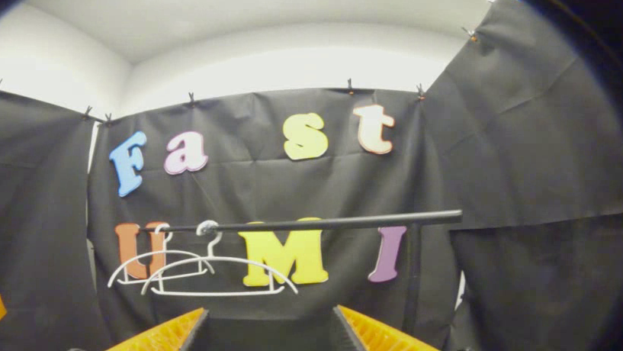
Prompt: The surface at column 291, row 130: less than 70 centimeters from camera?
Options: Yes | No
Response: No

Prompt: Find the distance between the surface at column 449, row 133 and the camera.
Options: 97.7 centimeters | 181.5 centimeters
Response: 97.7 centimeters

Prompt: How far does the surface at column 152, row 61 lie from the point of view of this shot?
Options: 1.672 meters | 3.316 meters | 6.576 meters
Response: 1.672 meters

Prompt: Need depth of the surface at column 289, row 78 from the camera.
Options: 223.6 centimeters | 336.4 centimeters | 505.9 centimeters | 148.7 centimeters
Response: 148.7 centimeters

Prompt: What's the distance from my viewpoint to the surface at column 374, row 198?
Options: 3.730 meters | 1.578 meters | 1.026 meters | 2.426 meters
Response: 1.026 meters

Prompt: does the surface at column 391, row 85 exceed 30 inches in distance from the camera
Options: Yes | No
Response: Yes

